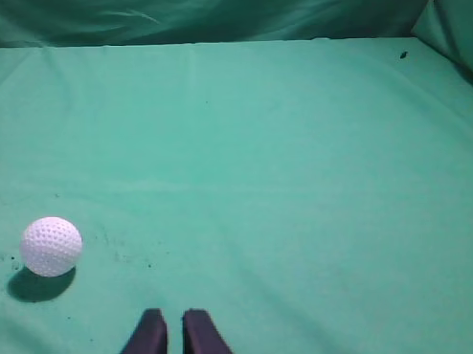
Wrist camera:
Would rotating the camera to the left push the ball further from the centre of view?
a: yes b: no
b: no
Which side edge of the frame is the ball farthest from: left or right?
a: right b: left
a: right
